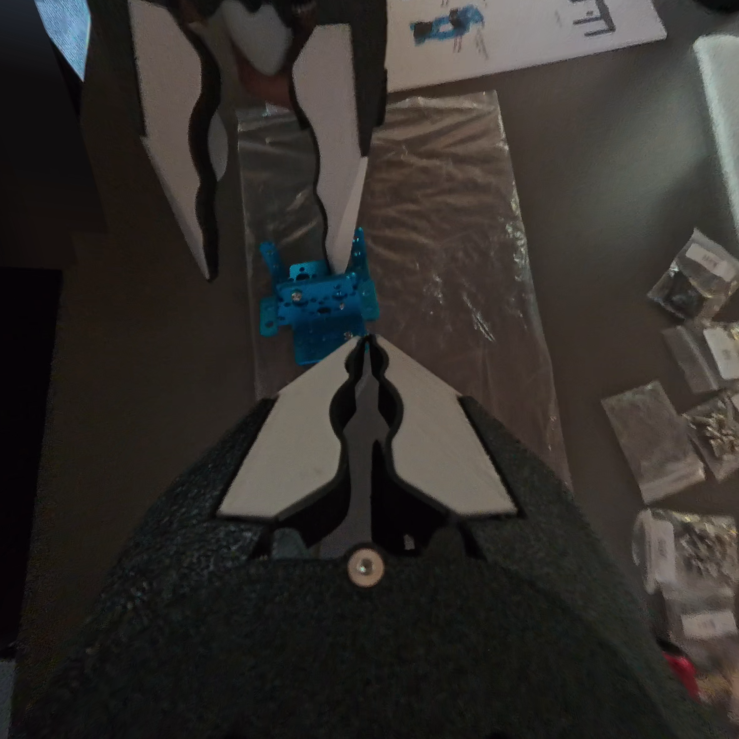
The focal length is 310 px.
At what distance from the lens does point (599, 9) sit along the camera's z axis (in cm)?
22.4

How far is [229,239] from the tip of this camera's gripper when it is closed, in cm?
11.8

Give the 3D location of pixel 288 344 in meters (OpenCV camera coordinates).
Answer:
(-0.048, -0.015, 0.186)

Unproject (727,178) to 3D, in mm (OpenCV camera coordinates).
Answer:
(237, -127, 206)

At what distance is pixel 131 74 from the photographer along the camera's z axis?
4.68 inches

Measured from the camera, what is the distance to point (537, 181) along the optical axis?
20.5cm

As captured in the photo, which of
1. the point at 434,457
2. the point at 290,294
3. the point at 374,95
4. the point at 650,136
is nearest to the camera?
the point at 434,457

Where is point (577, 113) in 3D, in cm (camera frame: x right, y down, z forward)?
(14.2, -17.5, 21.2)

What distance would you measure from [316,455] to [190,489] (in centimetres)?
2.8

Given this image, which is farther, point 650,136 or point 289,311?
point 650,136

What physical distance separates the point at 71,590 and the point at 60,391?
4.24 inches

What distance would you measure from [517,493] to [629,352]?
179 millimetres

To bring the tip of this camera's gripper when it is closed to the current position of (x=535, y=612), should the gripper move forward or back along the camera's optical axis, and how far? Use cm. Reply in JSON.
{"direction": "back", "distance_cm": 10.6}

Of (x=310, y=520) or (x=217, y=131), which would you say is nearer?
(x=310, y=520)

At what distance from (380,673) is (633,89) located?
345 millimetres

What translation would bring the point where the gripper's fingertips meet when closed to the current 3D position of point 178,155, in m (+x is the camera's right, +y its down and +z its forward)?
(-0.081, -0.077, -0.019)

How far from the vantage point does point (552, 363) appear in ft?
0.615

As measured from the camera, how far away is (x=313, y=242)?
0.644 feet

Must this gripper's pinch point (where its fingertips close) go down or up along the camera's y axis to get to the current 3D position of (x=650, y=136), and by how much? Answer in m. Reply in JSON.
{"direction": "up", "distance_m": 0.143}

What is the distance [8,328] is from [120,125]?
147mm

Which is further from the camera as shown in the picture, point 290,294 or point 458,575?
point 290,294

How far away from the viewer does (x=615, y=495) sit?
0.176 metres

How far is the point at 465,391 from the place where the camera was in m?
0.184

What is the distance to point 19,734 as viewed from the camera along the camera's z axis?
15.2 centimetres

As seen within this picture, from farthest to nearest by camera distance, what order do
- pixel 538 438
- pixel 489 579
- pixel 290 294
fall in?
pixel 538 438 > pixel 290 294 > pixel 489 579

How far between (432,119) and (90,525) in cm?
32.3

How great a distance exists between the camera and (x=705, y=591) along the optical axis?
0.167 metres
